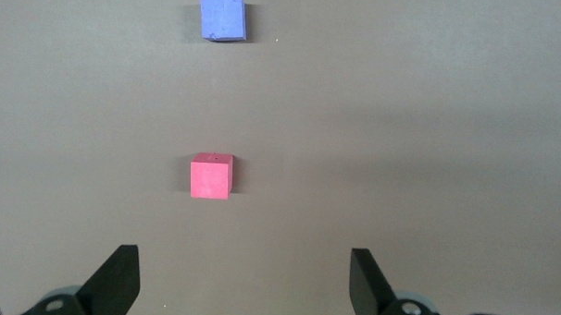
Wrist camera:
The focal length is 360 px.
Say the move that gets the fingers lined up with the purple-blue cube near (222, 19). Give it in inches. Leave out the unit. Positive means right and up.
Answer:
(-2.2, 7.7)
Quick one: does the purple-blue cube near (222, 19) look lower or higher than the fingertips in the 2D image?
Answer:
higher
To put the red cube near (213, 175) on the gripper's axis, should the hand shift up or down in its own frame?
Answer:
down
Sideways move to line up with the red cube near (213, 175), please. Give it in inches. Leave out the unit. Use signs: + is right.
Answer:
-3.0
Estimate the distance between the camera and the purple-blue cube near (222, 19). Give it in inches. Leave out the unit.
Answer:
20.7
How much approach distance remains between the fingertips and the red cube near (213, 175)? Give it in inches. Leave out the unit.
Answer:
15.9
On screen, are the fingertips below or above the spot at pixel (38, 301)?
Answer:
above
